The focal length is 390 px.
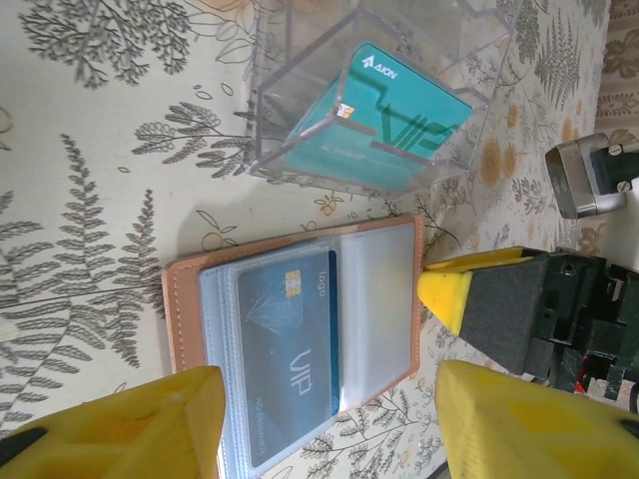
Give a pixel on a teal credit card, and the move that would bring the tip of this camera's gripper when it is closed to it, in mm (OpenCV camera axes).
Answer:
[399,111], offset (31, -89, 71)

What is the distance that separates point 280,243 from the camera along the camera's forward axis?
0.560 feet

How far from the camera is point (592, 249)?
0.610m

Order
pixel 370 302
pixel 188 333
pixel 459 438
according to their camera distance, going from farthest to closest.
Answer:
pixel 370 302, pixel 188 333, pixel 459 438

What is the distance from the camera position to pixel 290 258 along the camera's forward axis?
164mm

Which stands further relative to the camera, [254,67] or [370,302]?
[370,302]

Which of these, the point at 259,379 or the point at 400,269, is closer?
the point at 259,379

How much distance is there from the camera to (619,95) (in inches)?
21.93

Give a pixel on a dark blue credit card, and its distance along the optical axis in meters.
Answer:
[291,340], 0.167 meters

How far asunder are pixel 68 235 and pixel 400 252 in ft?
0.534

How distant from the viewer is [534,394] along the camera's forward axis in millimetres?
72

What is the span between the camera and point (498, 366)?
37.9cm

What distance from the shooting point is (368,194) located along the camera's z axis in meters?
0.212

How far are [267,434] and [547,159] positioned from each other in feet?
0.669

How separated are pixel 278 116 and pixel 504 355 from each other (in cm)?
16.0

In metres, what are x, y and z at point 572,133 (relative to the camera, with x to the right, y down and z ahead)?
(0.314, -0.134, 0.484)

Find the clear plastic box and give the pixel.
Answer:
[291,120]

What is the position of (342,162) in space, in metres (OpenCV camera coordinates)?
(0.008, -0.032, 0.161)

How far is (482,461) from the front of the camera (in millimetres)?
68
